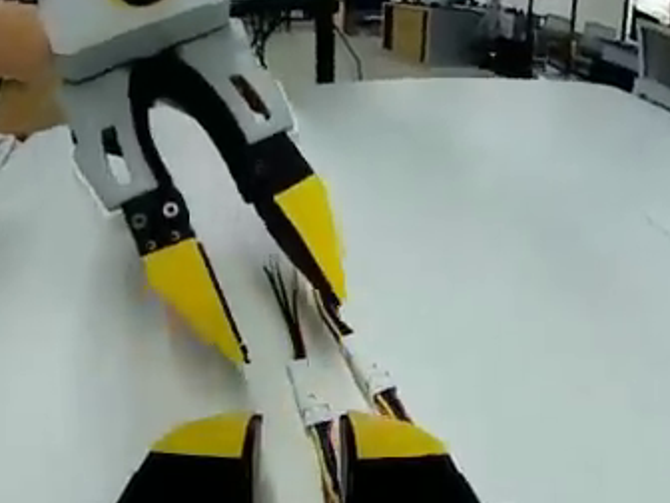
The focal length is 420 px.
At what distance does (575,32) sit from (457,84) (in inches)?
183.30

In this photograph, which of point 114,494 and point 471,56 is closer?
point 114,494

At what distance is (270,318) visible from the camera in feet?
0.65

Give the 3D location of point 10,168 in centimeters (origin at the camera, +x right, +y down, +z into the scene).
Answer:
(-35.9, -8.9, 35.7)

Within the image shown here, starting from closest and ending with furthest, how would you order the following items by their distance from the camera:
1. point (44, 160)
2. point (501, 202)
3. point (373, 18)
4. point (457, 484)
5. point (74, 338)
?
point (457, 484)
point (74, 338)
point (501, 202)
point (44, 160)
point (373, 18)

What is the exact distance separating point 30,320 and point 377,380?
0.18m

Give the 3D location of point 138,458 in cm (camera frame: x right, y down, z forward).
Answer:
(-7.2, 8.0, 13.2)

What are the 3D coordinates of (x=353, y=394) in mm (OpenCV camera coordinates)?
(9, 59, 165)

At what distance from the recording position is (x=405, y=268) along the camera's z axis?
0.768 ft

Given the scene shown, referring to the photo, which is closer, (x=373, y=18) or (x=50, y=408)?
(x=50, y=408)

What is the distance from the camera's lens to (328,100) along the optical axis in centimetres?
51.3

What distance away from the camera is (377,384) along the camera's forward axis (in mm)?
164

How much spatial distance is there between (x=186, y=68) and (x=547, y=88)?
2.378ft

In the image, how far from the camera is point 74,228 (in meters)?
0.26

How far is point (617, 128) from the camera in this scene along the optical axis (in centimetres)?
49.8

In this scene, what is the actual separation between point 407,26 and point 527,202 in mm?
4844

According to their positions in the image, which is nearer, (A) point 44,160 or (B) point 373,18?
(A) point 44,160

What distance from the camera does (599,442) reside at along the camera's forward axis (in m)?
0.14

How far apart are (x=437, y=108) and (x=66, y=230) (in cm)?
43.5

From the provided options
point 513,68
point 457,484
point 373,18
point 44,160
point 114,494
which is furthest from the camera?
point 373,18

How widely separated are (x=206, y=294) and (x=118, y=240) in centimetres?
14.5

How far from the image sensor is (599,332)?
0.19m

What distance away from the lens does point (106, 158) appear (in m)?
0.14
